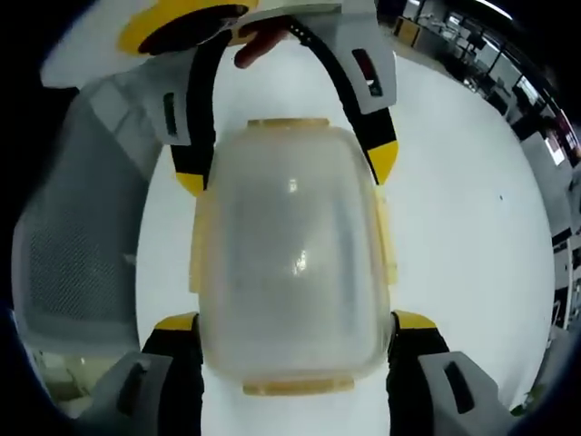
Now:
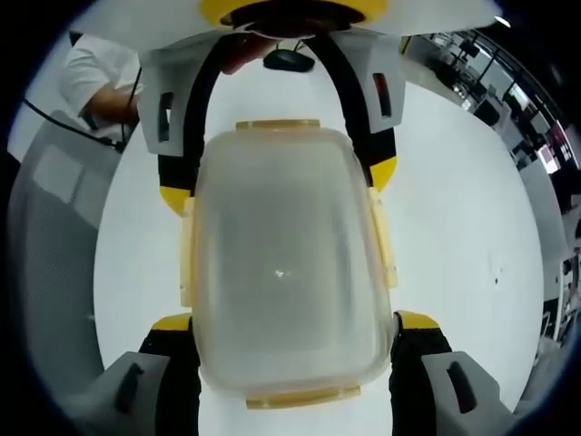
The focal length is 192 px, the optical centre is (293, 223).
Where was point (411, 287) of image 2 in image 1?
[430, 167]
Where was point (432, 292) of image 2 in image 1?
[448, 178]
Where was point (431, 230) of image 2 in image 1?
[437, 140]
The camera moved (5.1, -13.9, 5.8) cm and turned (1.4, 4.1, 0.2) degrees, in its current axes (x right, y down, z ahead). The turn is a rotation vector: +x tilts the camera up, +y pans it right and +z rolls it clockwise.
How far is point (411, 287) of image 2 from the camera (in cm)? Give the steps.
In image 1: (430, 167)
Lens distortion: too large to triangulate
Estimated depth ~ 16.5 cm
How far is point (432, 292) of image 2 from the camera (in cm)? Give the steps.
In image 1: (448, 178)
Lens distortion: too large to triangulate
Estimated depth ~ 16.4 cm
